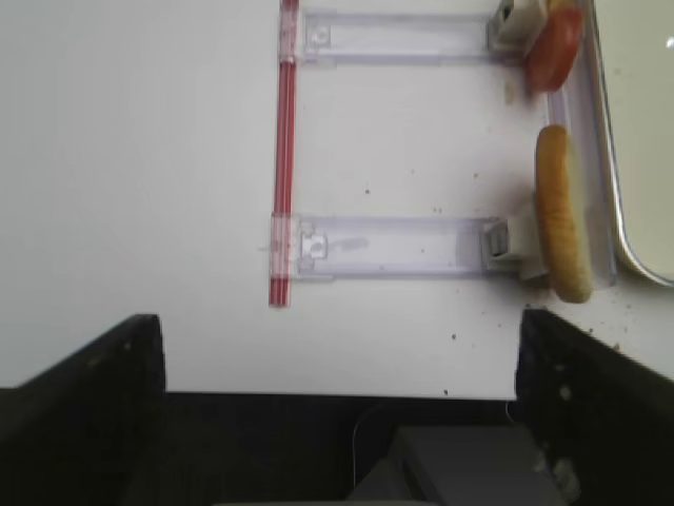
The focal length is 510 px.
Guess how far the surface at <618, 270> is from the lens.
29.8 centimetres
closest to cam between the surface at <543, 440> and the surface at <120, 313>?
the surface at <543, 440>
How far is the surface at <607, 218> from me, looking through this camera?
28.9 centimetres
What's the depth to the surface at <374, 101>?
32.3 centimetres
Estimate how far from the lens the surface at <356, 245> is.
30.0 centimetres
If I'm looking through this camera, how far away is the surface at <73, 201>?
30.7 centimetres
